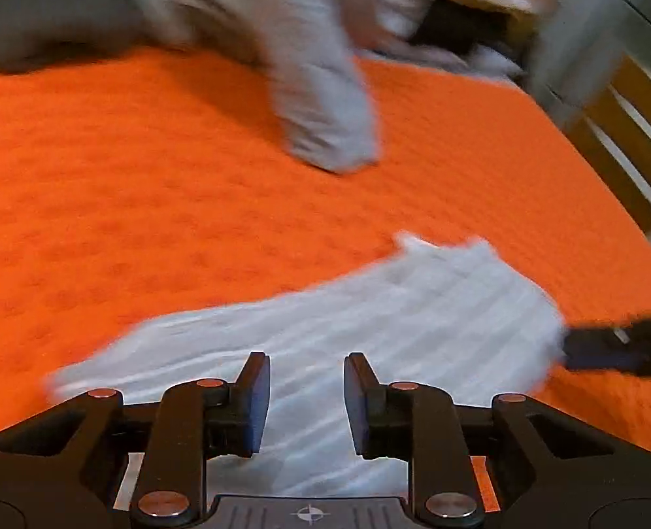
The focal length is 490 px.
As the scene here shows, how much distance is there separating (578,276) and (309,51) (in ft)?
1.05

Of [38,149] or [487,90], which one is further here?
[487,90]

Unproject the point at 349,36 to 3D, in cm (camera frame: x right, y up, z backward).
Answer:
(2.1, 19.1, -37.9)

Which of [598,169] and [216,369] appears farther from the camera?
[598,169]

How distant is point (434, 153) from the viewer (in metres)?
0.44

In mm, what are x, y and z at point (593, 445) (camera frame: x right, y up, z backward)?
(48, -32, -74)

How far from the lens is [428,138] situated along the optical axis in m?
0.46

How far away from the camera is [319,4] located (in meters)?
0.30

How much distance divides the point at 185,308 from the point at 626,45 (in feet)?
5.11

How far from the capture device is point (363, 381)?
0.391 feet

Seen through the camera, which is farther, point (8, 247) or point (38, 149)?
point (38, 149)

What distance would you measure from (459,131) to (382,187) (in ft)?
0.58

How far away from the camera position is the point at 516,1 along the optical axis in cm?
53.4

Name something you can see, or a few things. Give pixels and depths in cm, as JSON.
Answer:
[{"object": "orange patterned cloth", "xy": [88, 196], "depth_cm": 25.7}, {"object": "wooden chair", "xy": [644, 144], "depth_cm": 103.9}, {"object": "grey sleeve", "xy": [323, 104], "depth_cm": 33.4}]

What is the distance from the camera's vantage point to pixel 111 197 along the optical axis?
26.3 centimetres

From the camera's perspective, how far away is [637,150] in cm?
105.6

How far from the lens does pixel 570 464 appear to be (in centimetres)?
6.7

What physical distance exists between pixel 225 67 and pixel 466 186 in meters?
0.24
